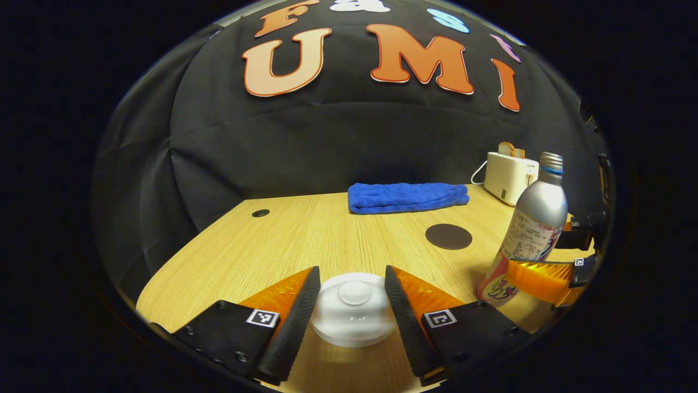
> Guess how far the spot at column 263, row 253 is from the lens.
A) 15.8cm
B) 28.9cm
B
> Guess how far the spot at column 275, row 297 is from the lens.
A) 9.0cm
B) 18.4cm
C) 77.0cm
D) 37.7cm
A
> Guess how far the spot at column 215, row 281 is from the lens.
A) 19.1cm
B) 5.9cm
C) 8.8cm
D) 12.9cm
A
